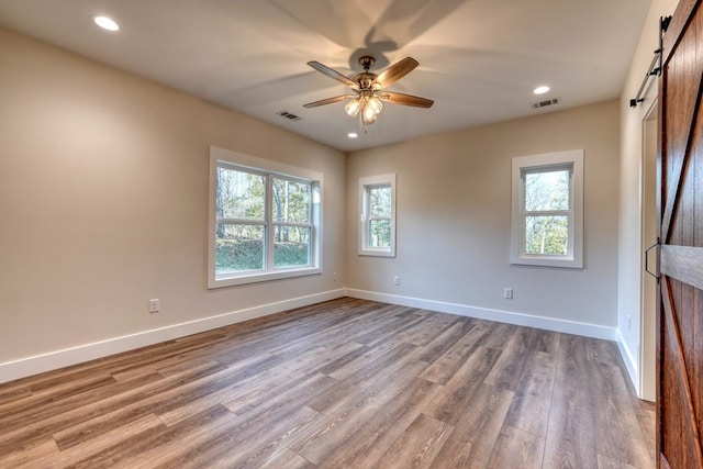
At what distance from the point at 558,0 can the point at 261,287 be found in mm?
4035

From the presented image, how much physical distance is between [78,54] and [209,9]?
145cm

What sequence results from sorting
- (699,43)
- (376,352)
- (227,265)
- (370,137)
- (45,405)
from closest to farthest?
(699,43) < (45,405) < (376,352) < (227,265) < (370,137)

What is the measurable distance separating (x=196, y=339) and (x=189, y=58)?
2720mm

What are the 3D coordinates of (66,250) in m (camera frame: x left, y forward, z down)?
(2.39, 2.55, 0.14)

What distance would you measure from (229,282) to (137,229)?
1166 mm

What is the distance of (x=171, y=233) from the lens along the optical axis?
323 centimetres

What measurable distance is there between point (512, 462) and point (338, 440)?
898 mm

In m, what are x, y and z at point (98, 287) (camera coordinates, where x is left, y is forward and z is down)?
(2.27, 2.73, 0.47)

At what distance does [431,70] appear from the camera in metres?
2.74

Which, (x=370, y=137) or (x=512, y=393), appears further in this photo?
(x=370, y=137)

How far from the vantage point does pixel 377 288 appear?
17.0 feet

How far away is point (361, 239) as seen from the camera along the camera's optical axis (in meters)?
5.39

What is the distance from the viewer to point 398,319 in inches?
161

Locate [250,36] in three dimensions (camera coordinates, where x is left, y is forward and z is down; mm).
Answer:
(769, 2328, -1514)

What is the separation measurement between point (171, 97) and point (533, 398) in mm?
4247

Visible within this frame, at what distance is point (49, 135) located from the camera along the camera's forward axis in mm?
2469

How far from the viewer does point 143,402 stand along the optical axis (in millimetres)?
2033

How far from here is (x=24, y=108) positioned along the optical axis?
2354 millimetres

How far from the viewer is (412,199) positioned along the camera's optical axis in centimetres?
479

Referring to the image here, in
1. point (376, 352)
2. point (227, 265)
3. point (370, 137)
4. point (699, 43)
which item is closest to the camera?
point (699, 43)

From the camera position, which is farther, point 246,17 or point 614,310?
point 614,310

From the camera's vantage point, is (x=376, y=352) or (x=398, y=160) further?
(x=398, y=160)
